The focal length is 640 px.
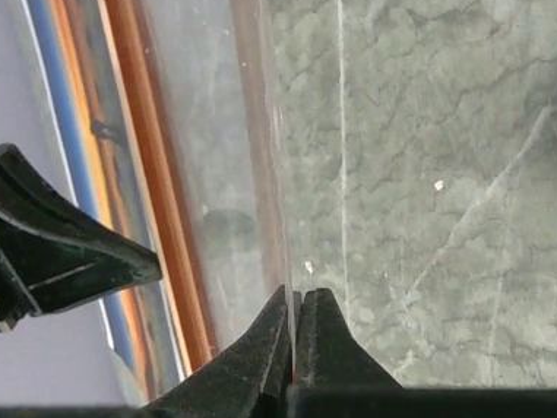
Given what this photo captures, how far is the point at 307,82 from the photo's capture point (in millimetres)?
233

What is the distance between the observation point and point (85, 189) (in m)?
0.66

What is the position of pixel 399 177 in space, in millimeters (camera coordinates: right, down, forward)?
(39, -10, 199)

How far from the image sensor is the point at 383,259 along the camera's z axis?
0.716ft

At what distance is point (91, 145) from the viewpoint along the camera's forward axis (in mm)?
570

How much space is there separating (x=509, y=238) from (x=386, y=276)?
0.205 feet

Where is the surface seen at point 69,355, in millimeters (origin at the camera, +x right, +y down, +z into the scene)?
(-268, 190, 839)

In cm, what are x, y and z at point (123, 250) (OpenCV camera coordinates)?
(-9.5, 2.6, 40.0)

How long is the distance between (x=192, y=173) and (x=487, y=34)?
0.786 ft

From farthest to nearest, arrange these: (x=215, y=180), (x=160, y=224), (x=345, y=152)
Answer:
(x=160, y=224) → (x=215, y=180) → (x=345, y=152)

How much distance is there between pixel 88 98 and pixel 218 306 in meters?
0.24

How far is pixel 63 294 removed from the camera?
40.8 centimetres

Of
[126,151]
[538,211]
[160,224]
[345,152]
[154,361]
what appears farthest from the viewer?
[154,361]

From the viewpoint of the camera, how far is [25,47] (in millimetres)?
775

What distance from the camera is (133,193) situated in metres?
0.49

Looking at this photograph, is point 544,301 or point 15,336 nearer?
point 544,301

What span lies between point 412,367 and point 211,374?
144mm

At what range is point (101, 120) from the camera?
51.5 centimetres

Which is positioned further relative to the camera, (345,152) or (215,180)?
(215,180)

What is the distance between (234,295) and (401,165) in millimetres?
187

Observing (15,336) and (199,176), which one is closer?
(199,176)

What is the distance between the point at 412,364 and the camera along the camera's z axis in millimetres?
219

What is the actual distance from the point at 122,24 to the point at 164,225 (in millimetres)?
121
